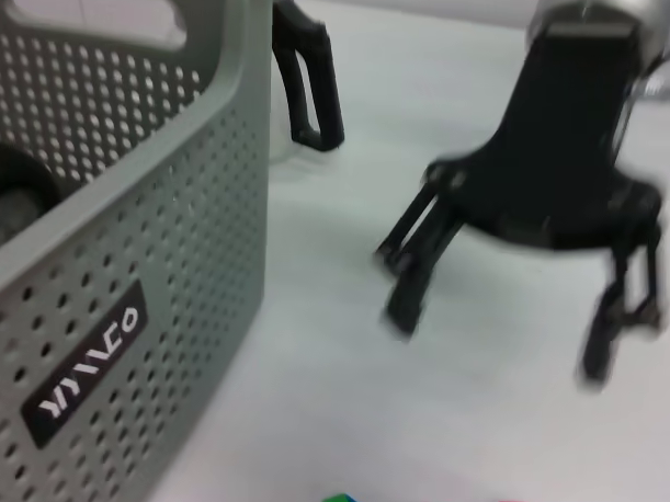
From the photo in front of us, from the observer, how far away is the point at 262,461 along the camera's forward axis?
29.6 centimetres

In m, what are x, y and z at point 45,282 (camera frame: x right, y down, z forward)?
(-0.077, 0.008, 0.178)

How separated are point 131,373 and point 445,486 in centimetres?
14.6

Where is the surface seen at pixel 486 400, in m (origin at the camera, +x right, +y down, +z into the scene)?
(0.075, 0.074, 0.333)

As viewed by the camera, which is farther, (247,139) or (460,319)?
(460,319)

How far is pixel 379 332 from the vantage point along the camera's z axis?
14.43 inches

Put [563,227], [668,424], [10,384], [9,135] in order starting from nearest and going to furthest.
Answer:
[10,384] < [563,227] < [668,424] < [9,135]

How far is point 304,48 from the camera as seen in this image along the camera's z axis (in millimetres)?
452

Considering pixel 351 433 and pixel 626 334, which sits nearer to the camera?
pixel 351 433

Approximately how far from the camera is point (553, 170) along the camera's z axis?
285 mm

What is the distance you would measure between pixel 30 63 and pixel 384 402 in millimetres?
270

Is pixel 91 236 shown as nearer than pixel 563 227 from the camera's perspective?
Yes

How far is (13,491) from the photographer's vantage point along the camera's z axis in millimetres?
186

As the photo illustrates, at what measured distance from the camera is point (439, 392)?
13.18 inches

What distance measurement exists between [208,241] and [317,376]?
4.10 inches

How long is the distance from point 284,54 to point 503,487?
31.4 centimetres

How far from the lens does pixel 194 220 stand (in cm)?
25.3

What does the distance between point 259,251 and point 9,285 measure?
181mm

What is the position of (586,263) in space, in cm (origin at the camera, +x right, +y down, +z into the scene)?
(15.9, 0.8, 42.9)

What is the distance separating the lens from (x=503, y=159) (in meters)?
0.296

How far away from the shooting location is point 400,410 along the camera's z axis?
32.4 cm

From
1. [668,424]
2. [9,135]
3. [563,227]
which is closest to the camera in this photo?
[563,227]

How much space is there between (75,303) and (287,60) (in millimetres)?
317
